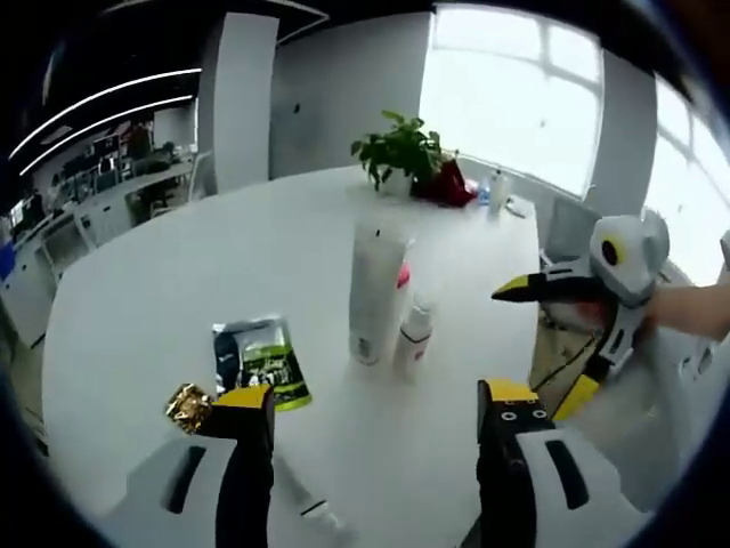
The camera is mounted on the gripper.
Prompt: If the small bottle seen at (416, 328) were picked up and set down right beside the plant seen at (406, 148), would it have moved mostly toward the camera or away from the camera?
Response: away from the camera

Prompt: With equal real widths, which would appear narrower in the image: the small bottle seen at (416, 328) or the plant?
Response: the plant

